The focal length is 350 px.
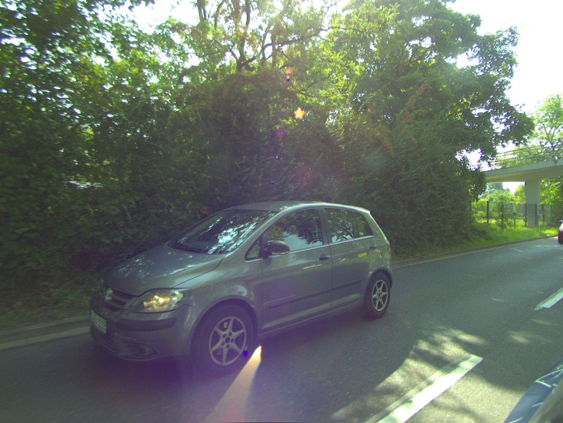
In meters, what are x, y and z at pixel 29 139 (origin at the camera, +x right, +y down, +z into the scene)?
(-3.37, -0.92, 4.52)

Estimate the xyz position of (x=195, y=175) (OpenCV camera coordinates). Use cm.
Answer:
(-166, -67, 667)

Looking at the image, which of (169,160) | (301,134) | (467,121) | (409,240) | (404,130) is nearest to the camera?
(169,160)

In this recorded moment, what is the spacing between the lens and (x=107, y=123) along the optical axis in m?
5.27

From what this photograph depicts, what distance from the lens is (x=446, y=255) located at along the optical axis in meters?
11.4

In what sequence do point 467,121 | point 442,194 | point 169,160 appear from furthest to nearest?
point 467,121
point 442,194
point 169,160

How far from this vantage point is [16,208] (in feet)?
14.4

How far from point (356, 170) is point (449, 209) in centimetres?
608

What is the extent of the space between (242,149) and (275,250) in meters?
2.38

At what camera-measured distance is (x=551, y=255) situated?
11877mm

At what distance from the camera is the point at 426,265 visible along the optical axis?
30.7 feet

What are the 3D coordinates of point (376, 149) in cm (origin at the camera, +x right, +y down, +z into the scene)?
(252, -158, 937)

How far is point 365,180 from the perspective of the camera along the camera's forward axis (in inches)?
355

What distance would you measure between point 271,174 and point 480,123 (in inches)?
494

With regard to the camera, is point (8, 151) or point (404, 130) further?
point (404, 130)

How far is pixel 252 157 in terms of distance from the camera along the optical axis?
6.77 m

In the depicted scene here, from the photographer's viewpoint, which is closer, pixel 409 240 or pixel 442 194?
pixel 409 240

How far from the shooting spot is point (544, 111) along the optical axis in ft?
112

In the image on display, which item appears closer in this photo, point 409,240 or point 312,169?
point 312,169

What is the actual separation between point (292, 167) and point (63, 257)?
4.59 meters

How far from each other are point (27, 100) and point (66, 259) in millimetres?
2151

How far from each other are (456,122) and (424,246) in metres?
7.01

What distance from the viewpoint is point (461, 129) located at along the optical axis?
14.3 meters
